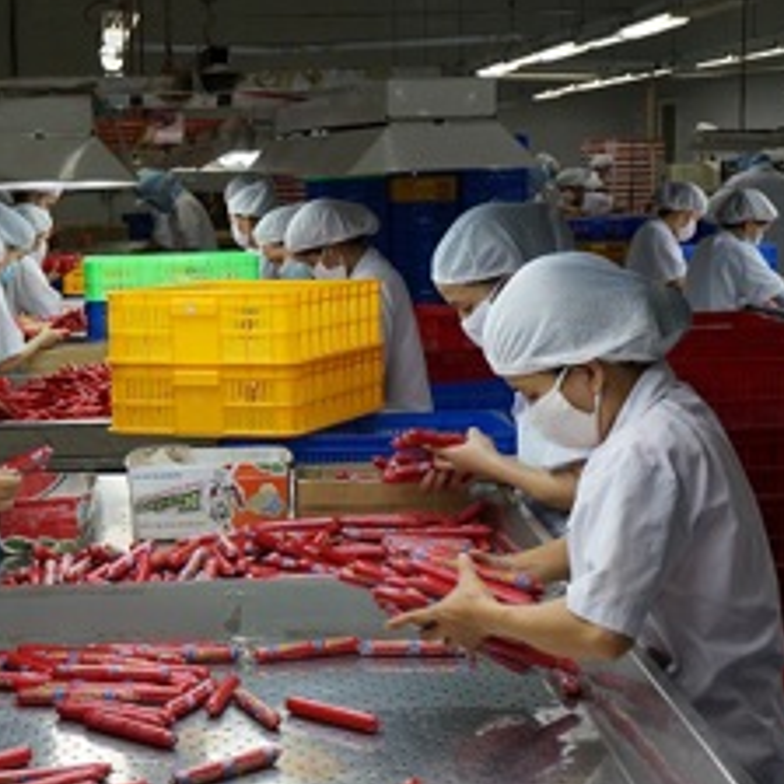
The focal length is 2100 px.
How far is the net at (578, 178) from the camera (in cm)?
1080.0
